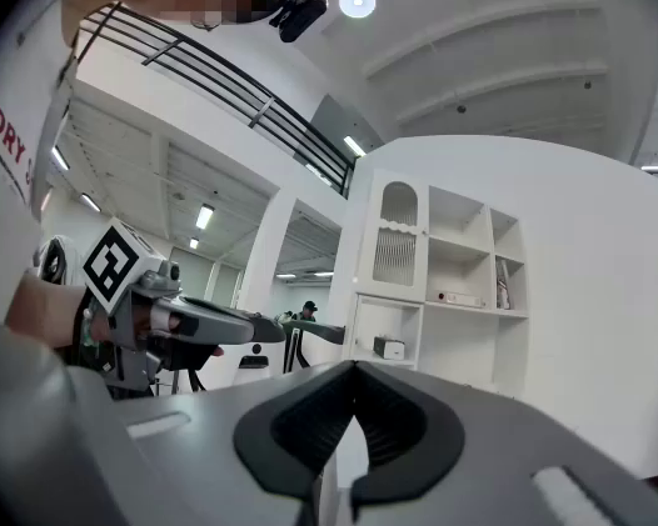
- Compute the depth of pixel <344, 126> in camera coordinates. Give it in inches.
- 138.1 in.
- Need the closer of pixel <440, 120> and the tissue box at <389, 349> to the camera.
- The tissue box at <389, 349>.
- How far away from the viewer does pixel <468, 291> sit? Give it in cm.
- 90.5 cm.
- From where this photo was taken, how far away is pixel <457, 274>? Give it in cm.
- 98.6 cm.
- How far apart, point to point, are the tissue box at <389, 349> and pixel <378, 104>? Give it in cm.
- 494.0 cm.
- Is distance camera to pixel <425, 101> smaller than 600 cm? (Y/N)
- Y.
